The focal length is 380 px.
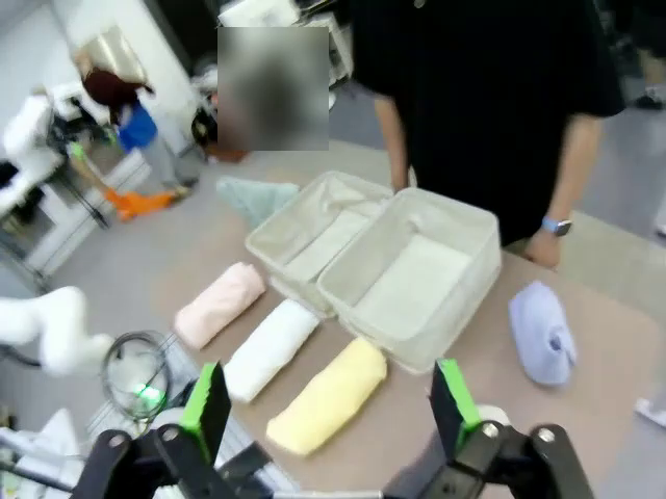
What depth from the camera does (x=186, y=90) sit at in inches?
144.54

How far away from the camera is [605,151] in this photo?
191.7 cm

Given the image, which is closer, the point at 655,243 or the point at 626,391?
the point at 626,391

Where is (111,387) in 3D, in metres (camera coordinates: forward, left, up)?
(0.854, 0.597, -0.348)

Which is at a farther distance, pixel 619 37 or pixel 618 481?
pixel 619 37

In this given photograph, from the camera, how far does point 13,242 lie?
10.169 ft

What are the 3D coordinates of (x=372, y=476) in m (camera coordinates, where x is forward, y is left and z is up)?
(0.537, -0.060, -0.351)

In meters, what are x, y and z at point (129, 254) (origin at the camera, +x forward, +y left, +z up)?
(2.973, 1.781, 0.030)

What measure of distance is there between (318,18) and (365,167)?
1.660 m

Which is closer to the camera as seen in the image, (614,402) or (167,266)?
(614,402)

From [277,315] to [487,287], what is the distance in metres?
0.402

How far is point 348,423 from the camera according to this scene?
0.612 metres

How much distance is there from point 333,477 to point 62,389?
271.8 centimetres

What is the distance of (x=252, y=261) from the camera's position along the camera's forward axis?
0.968 metres

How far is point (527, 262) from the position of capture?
68.0 centimetres

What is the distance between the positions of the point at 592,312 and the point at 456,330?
0.854 ft

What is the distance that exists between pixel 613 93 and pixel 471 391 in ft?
1.836

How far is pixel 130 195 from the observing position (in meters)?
3.357

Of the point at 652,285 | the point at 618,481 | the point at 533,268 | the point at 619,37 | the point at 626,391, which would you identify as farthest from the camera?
the point at 619,37

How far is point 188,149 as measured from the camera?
3.926 meters

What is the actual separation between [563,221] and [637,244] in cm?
135.0

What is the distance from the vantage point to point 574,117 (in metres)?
0.541

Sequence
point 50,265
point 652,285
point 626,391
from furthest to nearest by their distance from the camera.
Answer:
point 50,265
point 652,285
point 626,391
